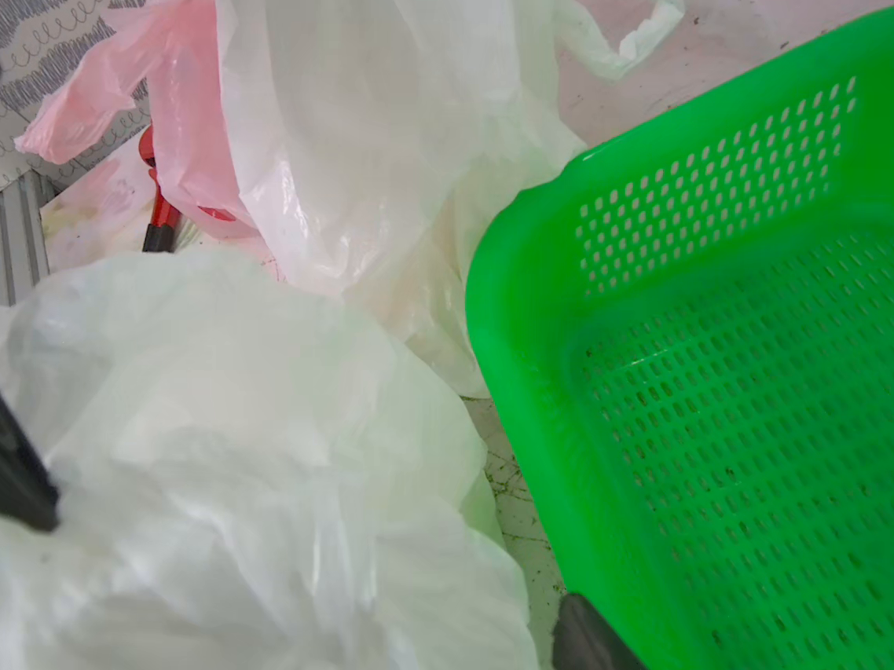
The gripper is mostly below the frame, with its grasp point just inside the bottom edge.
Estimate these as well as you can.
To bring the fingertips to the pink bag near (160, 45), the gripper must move 4.9 in to the left, 3.5 in up and 10.3 in forward.
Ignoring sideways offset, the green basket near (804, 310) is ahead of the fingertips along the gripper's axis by 7.5 in.
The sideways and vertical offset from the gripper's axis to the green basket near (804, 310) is 8.6 in to the right and 1.1 in down.
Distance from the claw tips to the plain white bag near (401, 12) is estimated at 6.8 in.
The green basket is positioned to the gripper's right.
